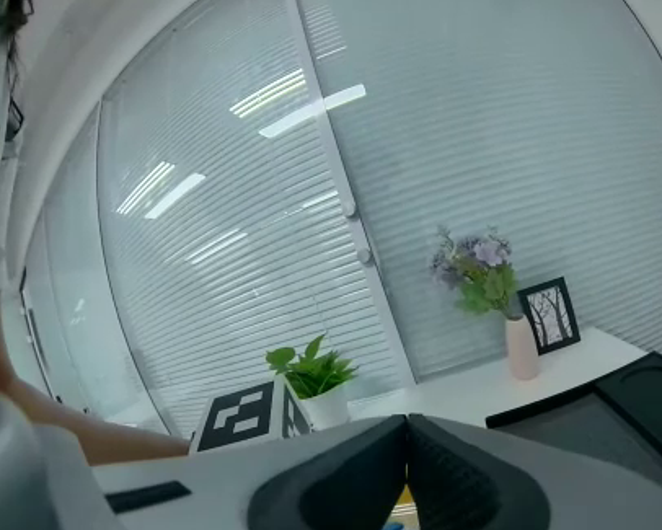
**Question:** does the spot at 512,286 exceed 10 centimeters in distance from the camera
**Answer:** yes

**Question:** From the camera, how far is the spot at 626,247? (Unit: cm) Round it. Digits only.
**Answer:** 32

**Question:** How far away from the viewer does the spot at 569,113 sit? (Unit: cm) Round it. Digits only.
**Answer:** 37

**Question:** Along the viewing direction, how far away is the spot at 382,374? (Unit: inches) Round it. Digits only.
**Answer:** 22

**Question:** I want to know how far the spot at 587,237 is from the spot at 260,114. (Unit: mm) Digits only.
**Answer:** 905

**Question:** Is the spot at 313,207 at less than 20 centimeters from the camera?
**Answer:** no

